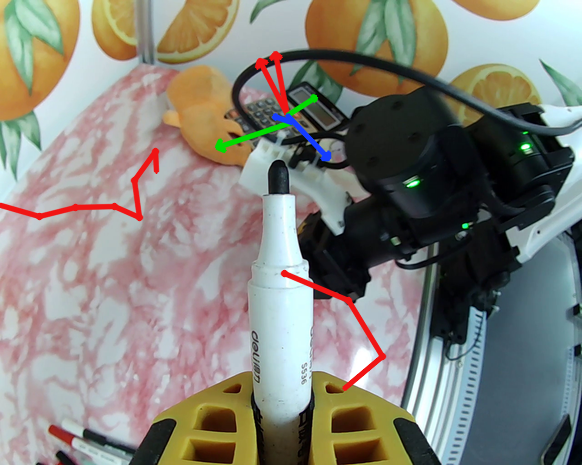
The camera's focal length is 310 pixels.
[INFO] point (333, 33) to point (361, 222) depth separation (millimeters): 240
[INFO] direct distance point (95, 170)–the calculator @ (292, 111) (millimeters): 357
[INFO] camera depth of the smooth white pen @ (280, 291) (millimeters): 62
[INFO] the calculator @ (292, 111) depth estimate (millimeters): 523
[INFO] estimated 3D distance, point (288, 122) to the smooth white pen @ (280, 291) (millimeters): 491
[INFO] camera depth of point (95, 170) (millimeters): 419
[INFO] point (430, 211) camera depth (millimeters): 168
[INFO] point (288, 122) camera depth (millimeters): 509
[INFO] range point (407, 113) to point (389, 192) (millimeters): 44
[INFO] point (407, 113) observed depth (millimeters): 143
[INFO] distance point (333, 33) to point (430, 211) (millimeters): 468
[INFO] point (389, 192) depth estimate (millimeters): 157
